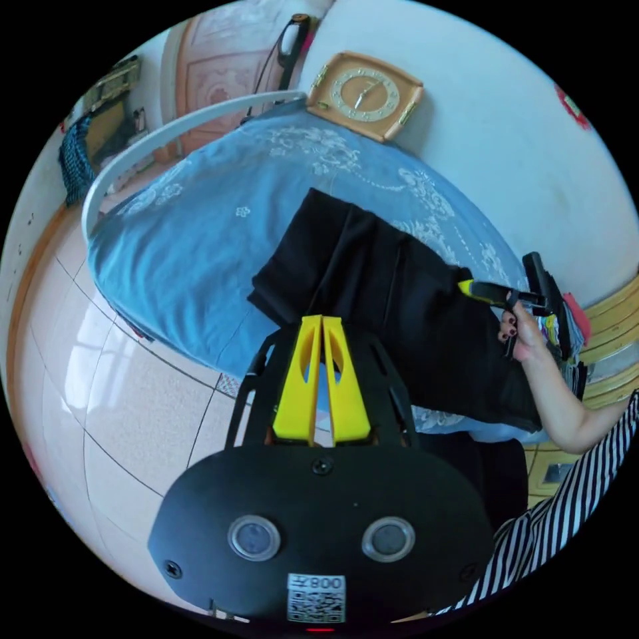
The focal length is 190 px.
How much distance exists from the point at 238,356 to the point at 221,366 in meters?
0.035

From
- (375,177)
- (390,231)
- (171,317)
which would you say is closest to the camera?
(171,317)

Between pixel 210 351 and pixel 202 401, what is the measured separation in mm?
805

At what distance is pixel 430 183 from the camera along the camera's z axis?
679mm

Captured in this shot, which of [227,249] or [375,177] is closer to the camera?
[227,249]

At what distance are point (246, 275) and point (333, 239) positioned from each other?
0.497 ft

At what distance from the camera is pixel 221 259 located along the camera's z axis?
0.280m

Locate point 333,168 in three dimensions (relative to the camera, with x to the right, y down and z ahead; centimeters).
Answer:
(3.0, -49.0, 46.1)

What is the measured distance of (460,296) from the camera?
368 millimetres

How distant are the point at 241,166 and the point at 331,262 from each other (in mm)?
410

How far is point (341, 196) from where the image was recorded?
1.405 ft

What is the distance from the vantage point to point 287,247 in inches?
10.03

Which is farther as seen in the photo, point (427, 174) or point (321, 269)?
point (427, 174)

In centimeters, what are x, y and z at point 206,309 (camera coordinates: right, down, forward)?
(-18.4, -2.5, 25.8)

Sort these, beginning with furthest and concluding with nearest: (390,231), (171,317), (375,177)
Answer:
(375,177) > (390,231) > (171,317)

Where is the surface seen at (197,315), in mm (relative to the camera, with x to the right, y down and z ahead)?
(-199, -14, 253)

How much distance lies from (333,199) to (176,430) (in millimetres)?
1231

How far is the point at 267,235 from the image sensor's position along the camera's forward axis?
12.53 inches

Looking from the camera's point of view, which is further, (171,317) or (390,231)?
(390,231)

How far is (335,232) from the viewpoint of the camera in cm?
28.0

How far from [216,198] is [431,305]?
499 mm

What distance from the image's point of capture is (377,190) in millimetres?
492

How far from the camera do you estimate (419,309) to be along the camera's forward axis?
316 mm
